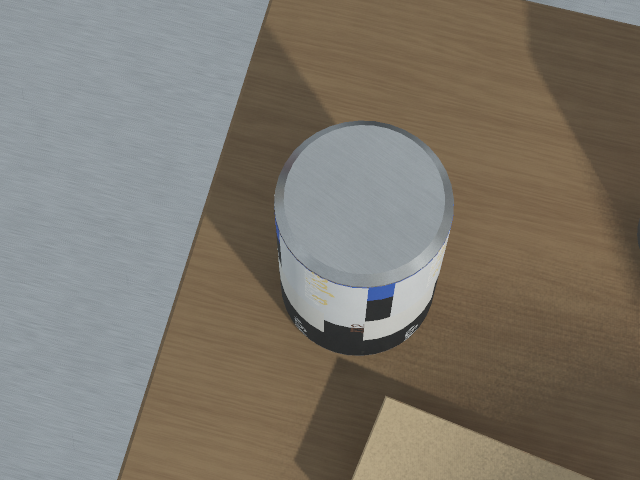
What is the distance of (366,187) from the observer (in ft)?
1.805

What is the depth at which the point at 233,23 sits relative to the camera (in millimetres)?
1671

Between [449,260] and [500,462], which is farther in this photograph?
[449,260]

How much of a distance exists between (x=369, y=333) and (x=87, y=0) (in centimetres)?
117.7

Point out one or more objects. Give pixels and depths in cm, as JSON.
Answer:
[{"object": "can", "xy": [361, 235], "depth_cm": 54.3}]

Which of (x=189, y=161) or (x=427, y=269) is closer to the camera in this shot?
(x=427, y=269)

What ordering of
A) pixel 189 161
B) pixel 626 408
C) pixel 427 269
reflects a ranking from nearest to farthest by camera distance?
pixel 427 269 < pixel 626 408 < pixel 189 161

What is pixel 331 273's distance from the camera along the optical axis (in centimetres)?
53.9

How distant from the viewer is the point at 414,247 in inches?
21.30

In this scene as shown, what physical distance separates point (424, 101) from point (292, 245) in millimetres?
173

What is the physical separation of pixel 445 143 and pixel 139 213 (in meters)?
0.944

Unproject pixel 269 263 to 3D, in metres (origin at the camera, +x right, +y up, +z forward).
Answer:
(-0.025, -0.011, 0.655)

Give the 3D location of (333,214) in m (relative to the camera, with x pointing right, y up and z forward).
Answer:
(0.005, 0.010, 0.546)

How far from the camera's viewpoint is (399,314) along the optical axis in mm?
587

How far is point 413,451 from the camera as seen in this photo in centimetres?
58.9

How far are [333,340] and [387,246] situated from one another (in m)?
0.090

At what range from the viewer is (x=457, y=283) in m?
0.652

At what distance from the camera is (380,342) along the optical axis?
24.33 inches
